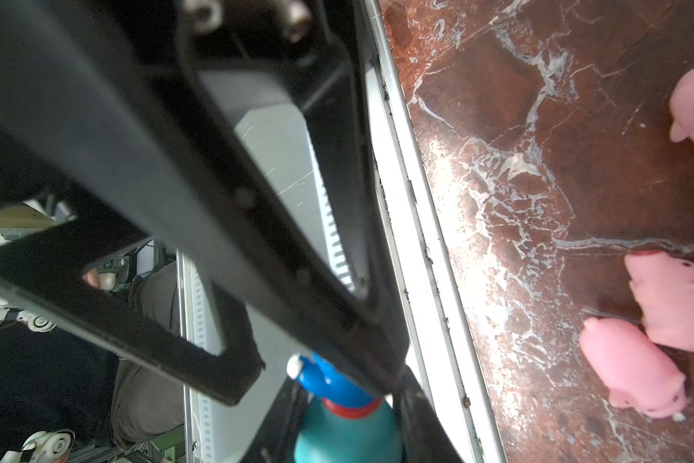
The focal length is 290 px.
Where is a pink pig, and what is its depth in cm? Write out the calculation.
Location: (639, 373)
Opposite edges: (609, 389), (654, 344)
Size in pixels = √((654 − 609)² + (389 − 344)²) = 64 px
Actual size ≈ 3.1 cm
Depth = focal length × actual size ÷ size in pixels = 290 × 3.1 ÷ 64 = 14.0 cm
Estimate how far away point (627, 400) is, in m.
0.146
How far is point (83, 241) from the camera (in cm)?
8.4
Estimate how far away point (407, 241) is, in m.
0.259
